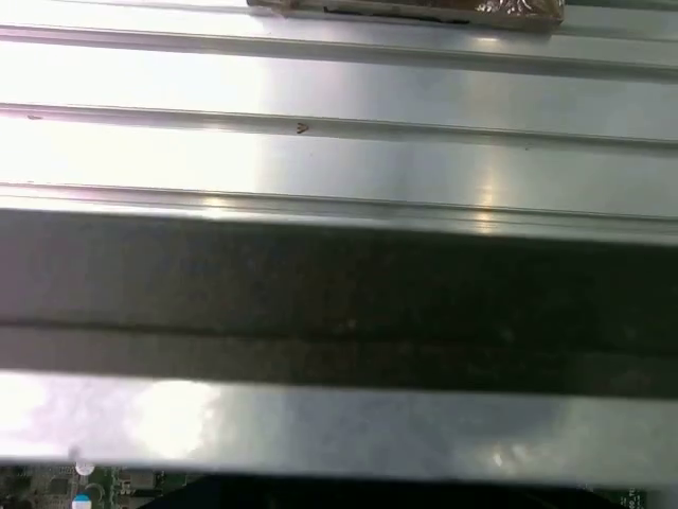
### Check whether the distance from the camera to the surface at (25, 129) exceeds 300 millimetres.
No.

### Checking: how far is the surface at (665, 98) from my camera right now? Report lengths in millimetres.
215 millimetres.

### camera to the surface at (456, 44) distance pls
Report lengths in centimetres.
21.3 centimetres.

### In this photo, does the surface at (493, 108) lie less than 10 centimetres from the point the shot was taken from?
No.

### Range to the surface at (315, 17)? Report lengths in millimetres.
212 millimetres.

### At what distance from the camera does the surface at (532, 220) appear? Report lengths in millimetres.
211 millimetres.

